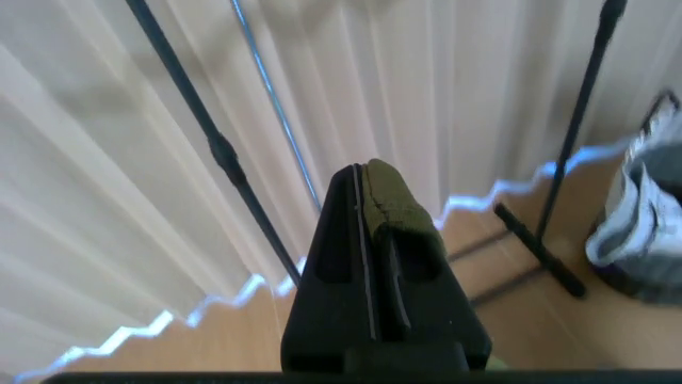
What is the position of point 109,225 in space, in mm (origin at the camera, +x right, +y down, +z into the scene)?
(-628, 101, 959)

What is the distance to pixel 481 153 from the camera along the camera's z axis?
1134mm

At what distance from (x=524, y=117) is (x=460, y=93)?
0.260 meters

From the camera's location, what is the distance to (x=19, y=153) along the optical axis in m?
0.736

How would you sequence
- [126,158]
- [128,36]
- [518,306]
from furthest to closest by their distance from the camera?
[518,306] → [126,158] → [128,36]

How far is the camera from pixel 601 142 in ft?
4.305

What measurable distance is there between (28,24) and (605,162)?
172.6cm

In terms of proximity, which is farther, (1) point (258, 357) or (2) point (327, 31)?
(1) point (258, 357)

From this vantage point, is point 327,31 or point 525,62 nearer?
point 327,31

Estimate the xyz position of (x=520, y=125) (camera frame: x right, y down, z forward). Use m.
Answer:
(0.580, -0.202, 1.087)

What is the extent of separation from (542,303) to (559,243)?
237mm

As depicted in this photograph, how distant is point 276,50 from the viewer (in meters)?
0.678

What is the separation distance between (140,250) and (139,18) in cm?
86.3

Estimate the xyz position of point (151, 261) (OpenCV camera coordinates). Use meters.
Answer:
(-0.587, 0.231, 1.104)

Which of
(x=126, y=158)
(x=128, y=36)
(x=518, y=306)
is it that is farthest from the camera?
(x=518, y=306)

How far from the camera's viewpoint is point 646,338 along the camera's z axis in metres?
0.935

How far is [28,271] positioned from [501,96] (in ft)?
4.600

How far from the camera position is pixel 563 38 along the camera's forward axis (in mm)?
895

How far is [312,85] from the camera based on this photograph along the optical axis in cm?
81.3

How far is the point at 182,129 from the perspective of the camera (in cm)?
74.1

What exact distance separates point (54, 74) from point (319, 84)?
0.508 meters

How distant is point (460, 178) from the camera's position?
1.226 m

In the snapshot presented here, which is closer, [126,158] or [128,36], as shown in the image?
[128,36]
